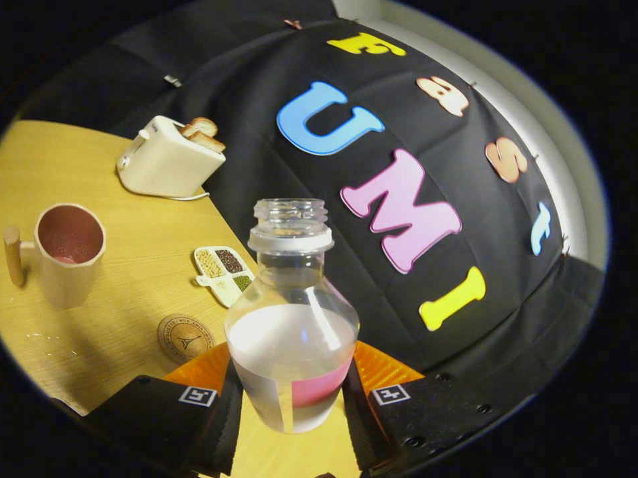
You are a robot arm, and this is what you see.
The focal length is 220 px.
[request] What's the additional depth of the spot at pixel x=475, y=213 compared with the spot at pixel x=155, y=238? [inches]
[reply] 12.7
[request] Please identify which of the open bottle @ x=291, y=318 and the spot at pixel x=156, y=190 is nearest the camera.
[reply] open bottle @ x=291, y=318
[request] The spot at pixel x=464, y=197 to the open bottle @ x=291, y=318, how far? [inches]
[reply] 31.3
